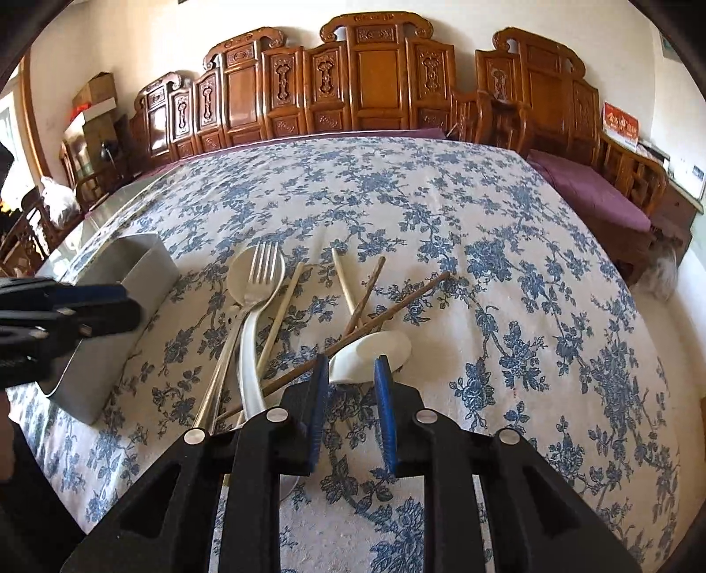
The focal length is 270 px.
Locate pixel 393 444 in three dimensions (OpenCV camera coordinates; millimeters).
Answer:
(13, 44, 71)

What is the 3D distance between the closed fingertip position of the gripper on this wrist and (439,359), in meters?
0.074

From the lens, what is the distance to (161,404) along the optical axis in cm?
15.9

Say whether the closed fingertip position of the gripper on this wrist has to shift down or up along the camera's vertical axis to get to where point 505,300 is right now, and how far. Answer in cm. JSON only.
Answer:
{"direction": "up", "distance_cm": 3.4}

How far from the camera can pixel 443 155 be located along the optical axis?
1.511 ft

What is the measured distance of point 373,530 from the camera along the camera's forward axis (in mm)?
104

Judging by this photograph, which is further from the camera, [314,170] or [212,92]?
[212,92]

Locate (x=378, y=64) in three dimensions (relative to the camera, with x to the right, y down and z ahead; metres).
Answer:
(0.122, -1.056, 0.890)

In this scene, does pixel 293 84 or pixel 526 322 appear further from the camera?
pixel 293 84

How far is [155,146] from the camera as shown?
127.6cm

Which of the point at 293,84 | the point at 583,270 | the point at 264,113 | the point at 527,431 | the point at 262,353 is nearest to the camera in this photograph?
the point at 527,431

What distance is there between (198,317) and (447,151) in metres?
0.536

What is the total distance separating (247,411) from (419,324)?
0.132 m

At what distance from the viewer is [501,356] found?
0.169 m

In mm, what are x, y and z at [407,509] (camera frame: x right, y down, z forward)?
(30, 113, 111)

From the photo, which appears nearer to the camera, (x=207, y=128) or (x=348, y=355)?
(x=348, y=355)

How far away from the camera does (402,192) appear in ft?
1.136

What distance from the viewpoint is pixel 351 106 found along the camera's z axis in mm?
1032

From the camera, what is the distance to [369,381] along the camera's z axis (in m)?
0.168

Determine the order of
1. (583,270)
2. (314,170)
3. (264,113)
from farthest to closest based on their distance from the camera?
(264,113) → (314,170) → (583,270)

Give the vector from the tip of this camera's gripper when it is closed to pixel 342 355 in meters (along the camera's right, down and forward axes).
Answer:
(-0.007, -0.001, 0.033)

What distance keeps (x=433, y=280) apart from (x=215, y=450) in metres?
0.192

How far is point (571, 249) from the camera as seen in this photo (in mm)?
245

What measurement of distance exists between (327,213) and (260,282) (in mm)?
137

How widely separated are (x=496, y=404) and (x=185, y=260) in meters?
0.342

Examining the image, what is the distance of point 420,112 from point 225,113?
1024 mm

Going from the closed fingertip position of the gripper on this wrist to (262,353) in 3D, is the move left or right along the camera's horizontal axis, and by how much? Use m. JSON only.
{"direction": "left", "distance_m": 0.065}
